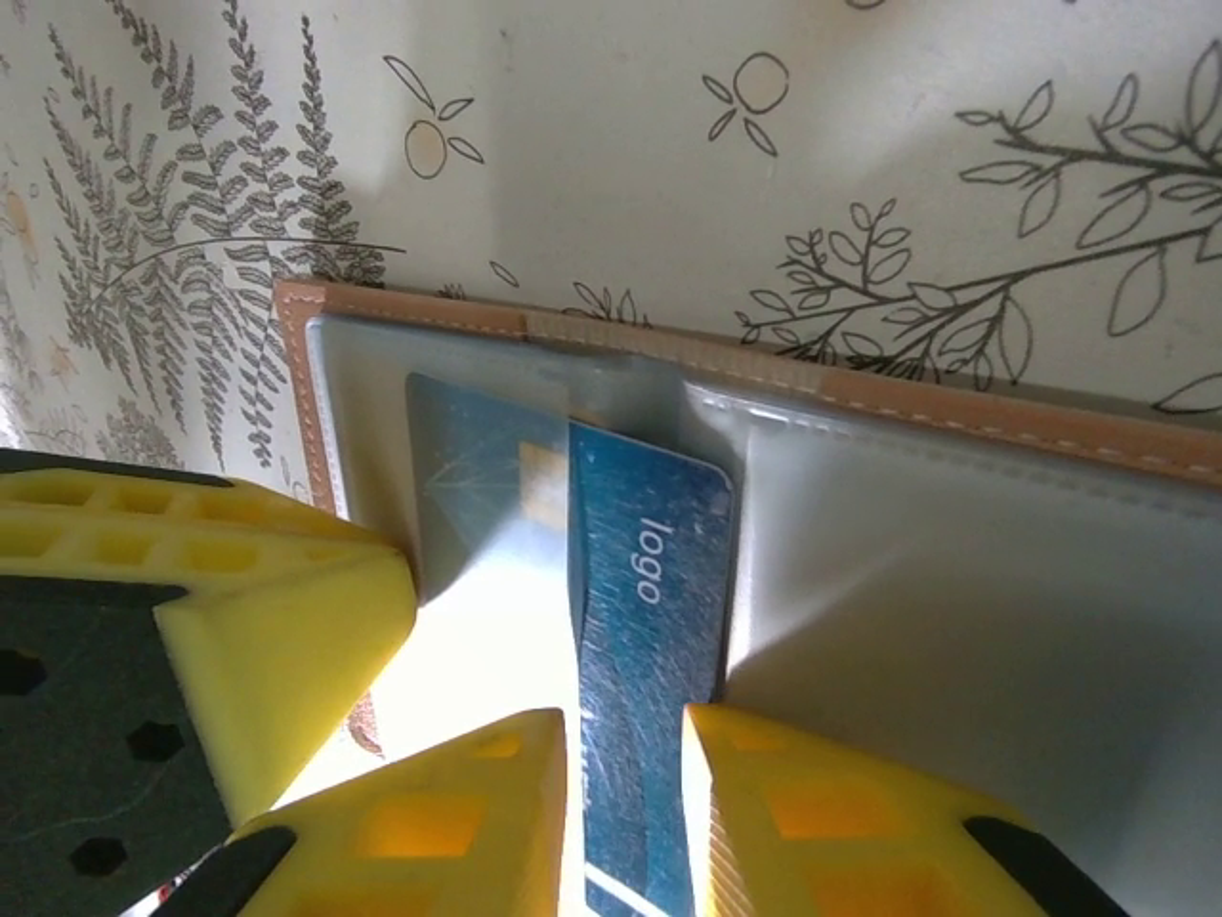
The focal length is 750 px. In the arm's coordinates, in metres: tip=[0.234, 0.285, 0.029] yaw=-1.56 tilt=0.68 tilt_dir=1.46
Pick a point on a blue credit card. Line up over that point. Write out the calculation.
Blue credit card: pixel (659, 574)
Spot straight below the gripper: (658, 712)
Gap right in the picture: about 0.000 m
Gap up in the picture: about 0.021 m
Picture right, in the arm's axes = (cos(yaw), sin(yaw)) = (cos(-1.56), sin(-1.56)) = (0.011, -1.000)
Picture up, in the arm's axes = (-sin(yaw), cos(yaw)) = (1.000, 0.011)
Move = gap right * picture right + gap up * picture up = 0.000 * (0.011, -1.000) + 0.021 * (1.000, 0.011) = (0.021, 0.000) m
Goal = tip + move = (0.234, 0.285) + (0.021, 0.000) = (0.255, 0.285) m
Length of the move = sqrt(0.021^2 + 0.000^2) = 0.021 m
Lined up to begin with (within 0.02 m)? 0.021 >= 0.02, so no
